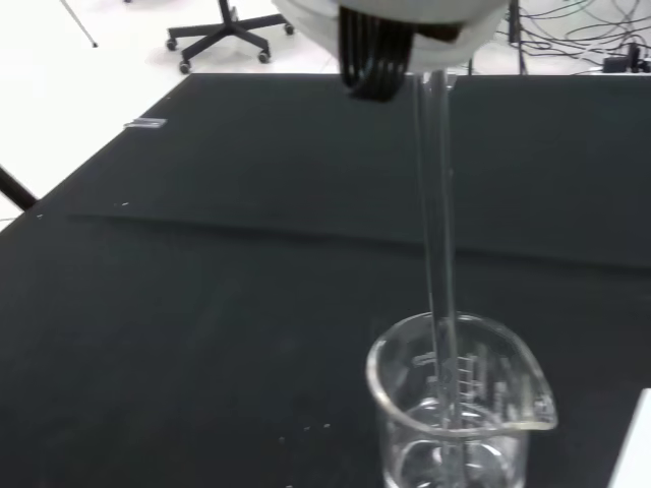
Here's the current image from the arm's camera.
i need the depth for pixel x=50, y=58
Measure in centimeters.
Estimated at 329.0 centimeters.
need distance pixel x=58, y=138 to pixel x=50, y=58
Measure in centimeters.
Around 102.1 centimeters, point to point.
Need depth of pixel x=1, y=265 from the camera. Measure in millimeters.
Looks like 527 millimeters.
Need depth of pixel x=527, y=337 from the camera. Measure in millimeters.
Looks like 395 millimeters.
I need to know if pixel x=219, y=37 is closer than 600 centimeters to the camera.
yes
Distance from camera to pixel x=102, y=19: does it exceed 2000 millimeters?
yes
